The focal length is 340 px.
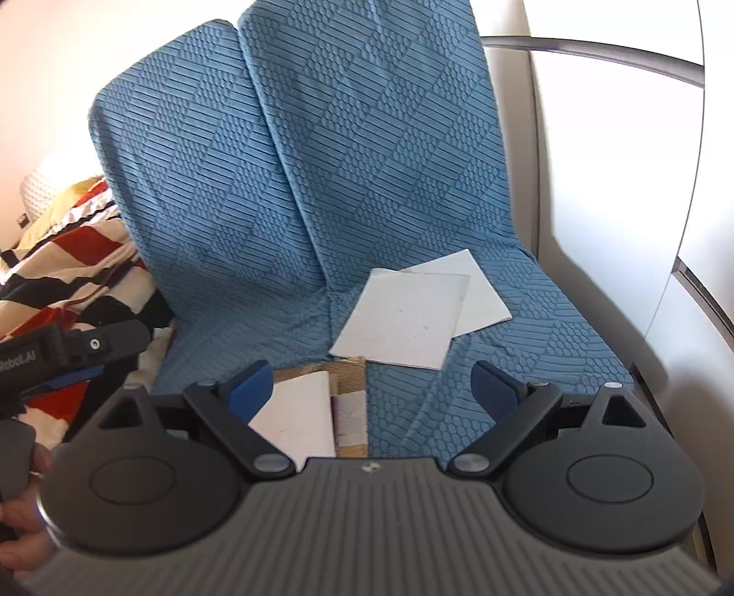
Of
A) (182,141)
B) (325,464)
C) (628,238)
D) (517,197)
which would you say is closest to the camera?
(325,464)

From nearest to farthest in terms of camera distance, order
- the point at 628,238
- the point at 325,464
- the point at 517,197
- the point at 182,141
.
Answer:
the point at 325,464 < the point at 628,238 < the point at 182,141 < the point at 517,197

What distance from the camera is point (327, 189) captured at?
0.483 m

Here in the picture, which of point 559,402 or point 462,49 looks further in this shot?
point 462,49

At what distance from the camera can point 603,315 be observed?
18.58 inches

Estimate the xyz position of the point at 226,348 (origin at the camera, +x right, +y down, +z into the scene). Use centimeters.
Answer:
(-25.4, 10.5, 54.7)

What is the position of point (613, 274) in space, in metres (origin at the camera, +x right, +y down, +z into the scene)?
(0.362, -0.019, 0.425)

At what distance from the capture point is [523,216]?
2.083ft

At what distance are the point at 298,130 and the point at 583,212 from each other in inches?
17.43

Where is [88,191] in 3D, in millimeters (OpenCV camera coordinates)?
(-1201, -405, 1026)

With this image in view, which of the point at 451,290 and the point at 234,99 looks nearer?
the point at 234,99

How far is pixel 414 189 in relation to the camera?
0.511 meters

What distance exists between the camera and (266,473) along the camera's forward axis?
0.053 meters

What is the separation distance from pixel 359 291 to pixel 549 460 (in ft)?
1.721

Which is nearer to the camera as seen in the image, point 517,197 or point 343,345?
point 343,345

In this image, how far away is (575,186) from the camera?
17.47 inches

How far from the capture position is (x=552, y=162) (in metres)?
0.480

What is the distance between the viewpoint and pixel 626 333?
1.377ft

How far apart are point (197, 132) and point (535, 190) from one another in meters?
0.596

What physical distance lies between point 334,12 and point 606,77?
36.7 cm

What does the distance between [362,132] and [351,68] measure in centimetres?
9.8

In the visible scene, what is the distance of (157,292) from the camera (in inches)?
23.62

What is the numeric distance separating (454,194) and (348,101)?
0.731ft
